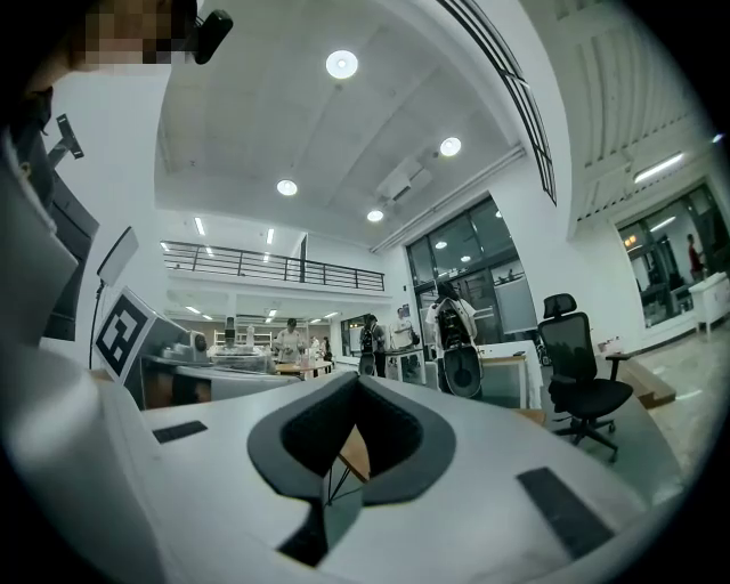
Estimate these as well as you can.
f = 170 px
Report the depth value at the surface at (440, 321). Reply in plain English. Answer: Its depth is about 4.9 ft.
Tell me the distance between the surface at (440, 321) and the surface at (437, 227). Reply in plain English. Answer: Somewhere around 15.2 ft.
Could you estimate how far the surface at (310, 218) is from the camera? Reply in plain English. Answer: I'd say 17.1 ft.
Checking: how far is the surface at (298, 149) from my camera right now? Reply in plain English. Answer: Depth: 11.2 ft.
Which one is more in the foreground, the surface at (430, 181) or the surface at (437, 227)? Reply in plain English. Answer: I'd say the surface at (430, 181).
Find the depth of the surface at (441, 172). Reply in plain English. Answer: Maybe 12.6 ft.
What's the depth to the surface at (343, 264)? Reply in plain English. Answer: Estimated at 19.3 ft.
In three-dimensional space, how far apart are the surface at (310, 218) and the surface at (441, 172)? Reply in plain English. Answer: About 13.5 ft, straight-line.
